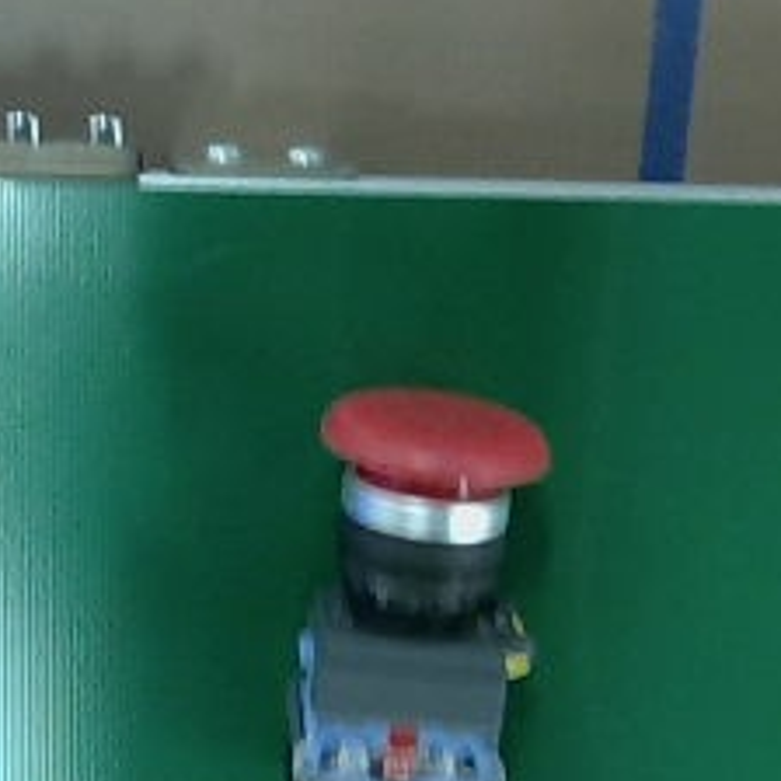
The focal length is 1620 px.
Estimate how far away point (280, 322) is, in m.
0.29
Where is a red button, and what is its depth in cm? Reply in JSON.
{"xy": [430, 444], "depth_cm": 28.5}
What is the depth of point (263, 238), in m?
0.29
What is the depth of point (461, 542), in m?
0.29
